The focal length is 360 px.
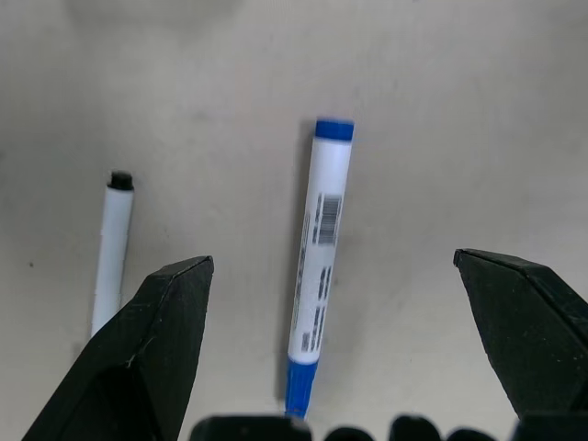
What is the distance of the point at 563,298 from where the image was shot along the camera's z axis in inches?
2.68

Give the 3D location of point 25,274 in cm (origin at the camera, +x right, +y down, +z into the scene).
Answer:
(-11.1, 2.2, 14.8)

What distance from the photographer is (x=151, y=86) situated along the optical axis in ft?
0.421

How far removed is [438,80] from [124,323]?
0.131m

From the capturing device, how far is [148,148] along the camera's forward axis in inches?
5.34

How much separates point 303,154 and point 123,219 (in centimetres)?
7.5

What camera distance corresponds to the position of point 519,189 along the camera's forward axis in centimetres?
15.0

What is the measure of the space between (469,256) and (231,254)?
3.54 inches

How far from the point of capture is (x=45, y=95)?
4.99 inches

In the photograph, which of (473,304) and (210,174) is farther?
(210,174)

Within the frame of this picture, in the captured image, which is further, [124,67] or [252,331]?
[252,331]

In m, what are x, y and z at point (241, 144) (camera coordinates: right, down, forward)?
(-0.020, -0.029, 0.137)

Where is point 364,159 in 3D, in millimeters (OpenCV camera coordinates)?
(27, -24, 141)

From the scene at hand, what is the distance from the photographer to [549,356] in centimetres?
6.7

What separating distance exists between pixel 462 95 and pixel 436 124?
0.047 feet

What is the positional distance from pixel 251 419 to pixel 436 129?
0.126m

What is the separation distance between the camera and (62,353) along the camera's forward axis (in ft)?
0.529

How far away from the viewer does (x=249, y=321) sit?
0.162 meters

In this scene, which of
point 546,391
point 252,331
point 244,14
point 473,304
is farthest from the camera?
point 252,331

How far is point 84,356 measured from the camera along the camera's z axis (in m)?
0.061

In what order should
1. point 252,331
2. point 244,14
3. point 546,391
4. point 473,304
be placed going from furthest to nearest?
point 252,331 → point 244,14 → point 473,304 → point 546,391

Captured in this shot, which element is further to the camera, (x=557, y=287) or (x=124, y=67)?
(x=124, y=67)

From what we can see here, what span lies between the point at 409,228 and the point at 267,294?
0.066 meters
